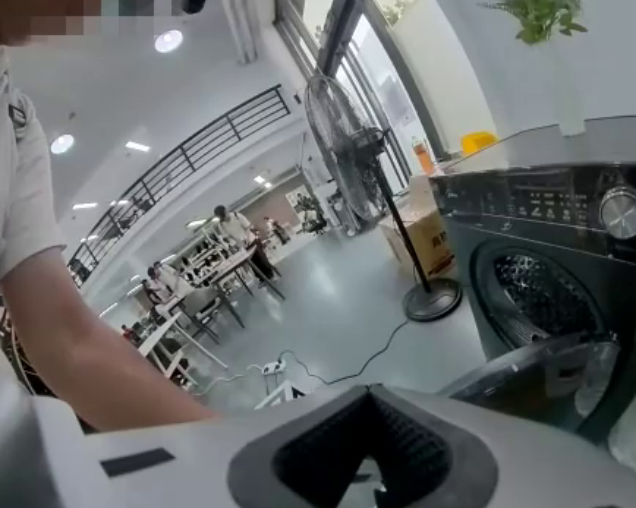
closest to cam between the spot at x=352, y=347 and the spot at x=214, y=101?
spot at x=352, y=347
The spot at x=271, y=274 is how far from the camera? Answer in meters.
3.74
Length of the straight line joining the spot at x=397, y=246 and the spot at x=311, y=270? Answer in meters.
1.70
What margin of depth does the spot at x=311, y=270 have over the spot at x=352, y=340? Answer in meters.
1.75
Could you estimate how far the spot at x=397, y=246 is from the camera? Answer in meters.
1.67
Please report the distance between the lens and the spot at x=198, y=114. Answer in meters.
4.39
How long would a straight line from the spot at x=352, y=347 to the spot at x=352, y=340 be? Answer in meters.
0.07
